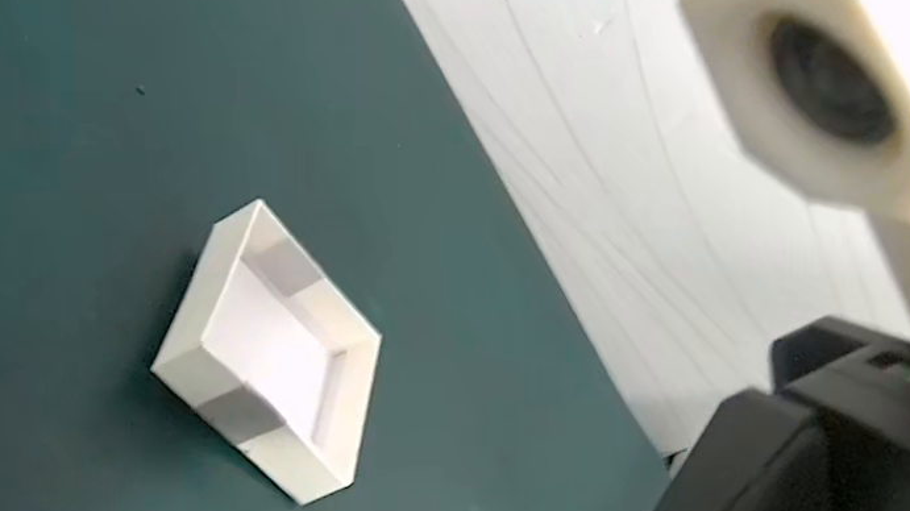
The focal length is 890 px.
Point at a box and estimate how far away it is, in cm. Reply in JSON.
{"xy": [274, 303], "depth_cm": 35.1}
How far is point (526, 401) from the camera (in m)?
0.50
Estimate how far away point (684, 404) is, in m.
0.68
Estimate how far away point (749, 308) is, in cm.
63.9
